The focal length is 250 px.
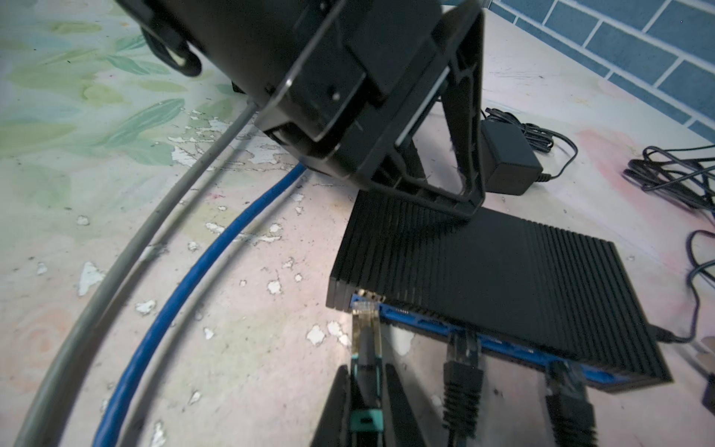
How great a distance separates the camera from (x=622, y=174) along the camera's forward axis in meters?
0.232

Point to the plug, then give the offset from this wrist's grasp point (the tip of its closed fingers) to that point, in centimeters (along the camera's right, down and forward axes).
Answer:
(365,329), offset (0.2, -1.7, 0.1)

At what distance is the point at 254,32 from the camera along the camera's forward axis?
0.240ft

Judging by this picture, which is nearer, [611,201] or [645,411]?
[645,411]

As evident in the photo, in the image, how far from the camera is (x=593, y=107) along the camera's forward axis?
311 millimetres

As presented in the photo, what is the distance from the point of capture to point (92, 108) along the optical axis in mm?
179

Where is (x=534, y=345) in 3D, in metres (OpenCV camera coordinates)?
(0.068, 0.042, 0.101)

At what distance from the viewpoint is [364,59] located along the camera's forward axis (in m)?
0.060

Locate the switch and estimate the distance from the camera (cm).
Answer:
[503,278], 11.7 cm

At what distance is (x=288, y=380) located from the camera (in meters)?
0.103

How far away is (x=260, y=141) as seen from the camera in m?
0.185

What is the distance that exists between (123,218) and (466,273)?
0.179 meters

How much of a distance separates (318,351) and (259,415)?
3.0cm

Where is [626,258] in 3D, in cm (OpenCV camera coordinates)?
(17.9, 1.5, 17.2)

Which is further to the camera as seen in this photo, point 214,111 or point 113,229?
point 214,111

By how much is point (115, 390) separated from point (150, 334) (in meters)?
0.021

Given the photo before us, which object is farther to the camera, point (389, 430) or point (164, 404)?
point (164, 404)

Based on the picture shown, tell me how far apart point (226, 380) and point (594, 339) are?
0.152 meters

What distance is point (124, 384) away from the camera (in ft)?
0.293
